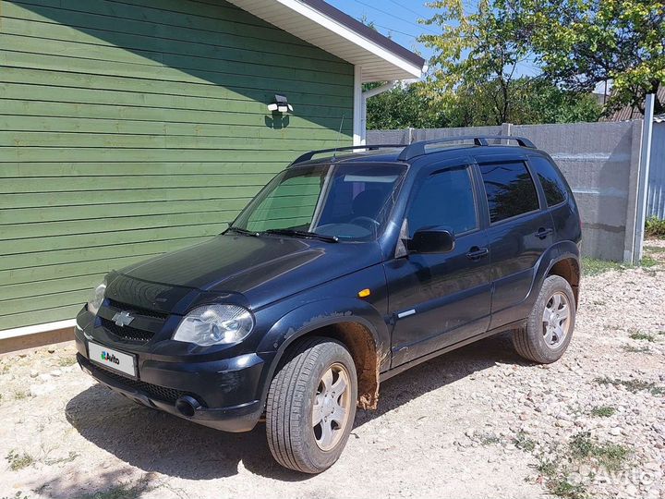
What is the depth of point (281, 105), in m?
7.477
